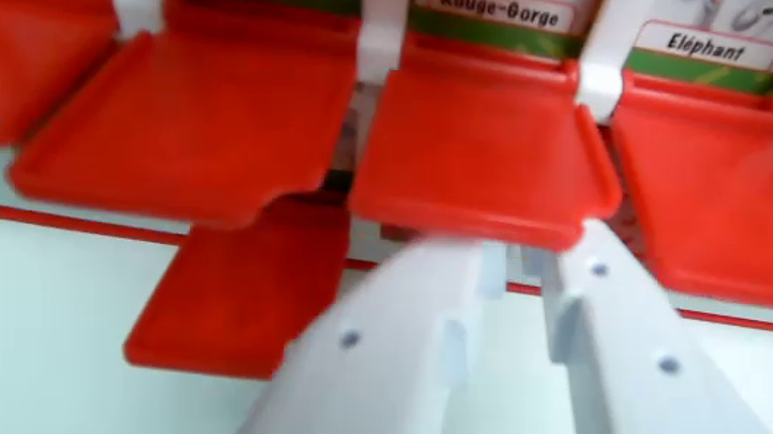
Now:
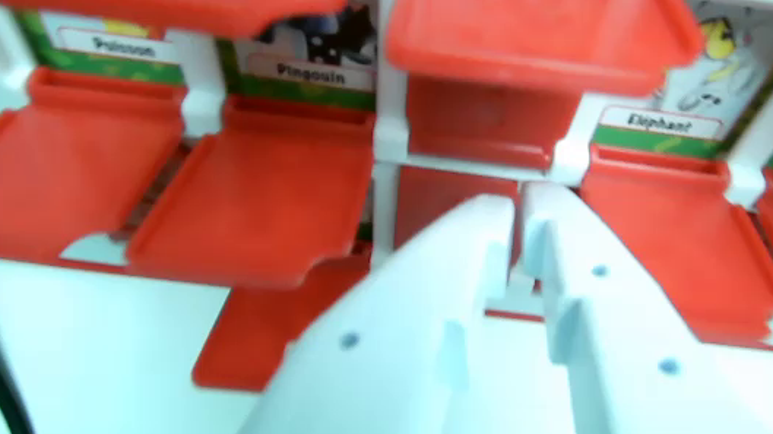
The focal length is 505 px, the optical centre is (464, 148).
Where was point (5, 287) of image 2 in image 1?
out of view
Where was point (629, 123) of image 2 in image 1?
[669, 47]
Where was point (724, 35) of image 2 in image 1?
out of view
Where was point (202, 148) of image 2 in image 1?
[135, 48]
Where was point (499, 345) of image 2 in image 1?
[494, 318]
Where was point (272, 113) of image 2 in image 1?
[230, 12]
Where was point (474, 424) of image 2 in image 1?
[464, 406]
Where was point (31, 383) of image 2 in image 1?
out of view
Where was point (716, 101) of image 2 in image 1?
out of view
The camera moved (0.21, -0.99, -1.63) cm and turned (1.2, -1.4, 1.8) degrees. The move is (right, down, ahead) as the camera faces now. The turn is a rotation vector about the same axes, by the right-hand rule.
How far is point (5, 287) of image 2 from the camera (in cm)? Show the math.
Same point in image 1: out of view, so can't triangulate
Depth: about 12.7 cm
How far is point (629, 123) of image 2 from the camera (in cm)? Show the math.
Same point in image 1: (669, 47)
Lens distortion: small
With the camera's turn undone = (669, 47) rotated by (-1.2, 1.4, -1.8) degrees = (679, 50)
Shift in y = 50 - 123 = -73 px
Pixels from centre = 50 - 148 = -98 px
Depth = (focal length * move down - pixels from centre * move ahead) / shift = (505 * (-0.99) - (-98) * (-1.63)) / (-73) = (-499.95 - 159.74) / (-73) = -659.69 / (-73) = 9.0 cm
